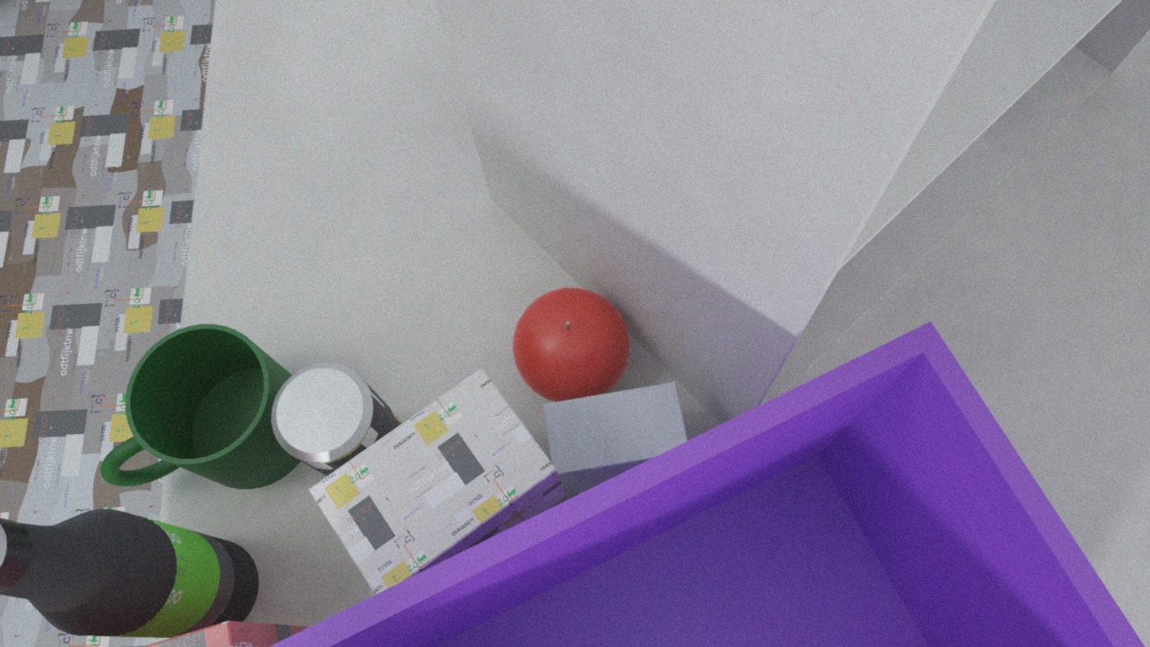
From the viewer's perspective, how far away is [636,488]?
37.2 centimetres

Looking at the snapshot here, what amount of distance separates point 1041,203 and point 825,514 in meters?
0.270

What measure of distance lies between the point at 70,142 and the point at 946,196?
1.329 m

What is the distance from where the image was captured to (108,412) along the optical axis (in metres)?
1.298

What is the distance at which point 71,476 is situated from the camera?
1270 millimetres

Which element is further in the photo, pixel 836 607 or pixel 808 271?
pixel 836 607

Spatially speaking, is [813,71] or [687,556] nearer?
[813,71]

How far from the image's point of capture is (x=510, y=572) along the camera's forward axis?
410 millimetres

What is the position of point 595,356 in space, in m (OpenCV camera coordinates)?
(0.013, 0.020, 0.556)

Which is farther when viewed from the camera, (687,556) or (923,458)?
(687,556)

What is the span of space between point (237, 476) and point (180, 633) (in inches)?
3.70

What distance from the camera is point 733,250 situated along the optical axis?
0.388 metres

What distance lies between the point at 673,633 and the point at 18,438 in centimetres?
110.8

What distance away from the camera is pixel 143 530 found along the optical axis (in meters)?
0.455

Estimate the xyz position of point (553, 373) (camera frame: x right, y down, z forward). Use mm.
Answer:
(-13, 30, 558)

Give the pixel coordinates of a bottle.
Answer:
(126,575)

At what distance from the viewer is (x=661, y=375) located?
615 millimetres

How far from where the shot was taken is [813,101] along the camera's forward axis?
0.268m
